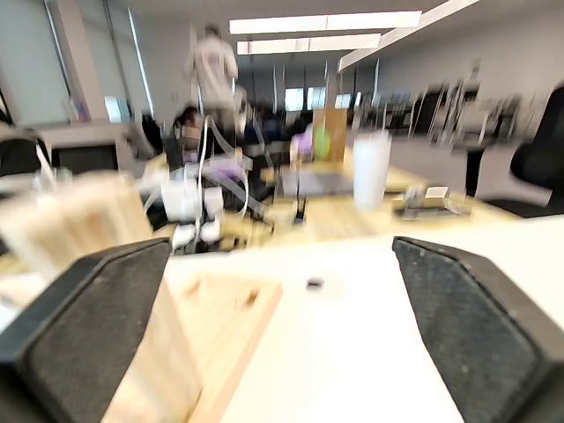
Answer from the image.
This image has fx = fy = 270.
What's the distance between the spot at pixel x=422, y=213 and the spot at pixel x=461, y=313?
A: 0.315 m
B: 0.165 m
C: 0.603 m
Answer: C
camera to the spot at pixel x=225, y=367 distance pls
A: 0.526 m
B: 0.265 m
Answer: B
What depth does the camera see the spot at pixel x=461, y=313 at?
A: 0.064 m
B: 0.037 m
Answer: A
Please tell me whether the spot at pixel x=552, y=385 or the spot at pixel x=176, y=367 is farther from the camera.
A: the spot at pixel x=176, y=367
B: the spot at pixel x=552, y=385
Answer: A
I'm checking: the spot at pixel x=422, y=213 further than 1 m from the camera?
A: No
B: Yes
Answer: A
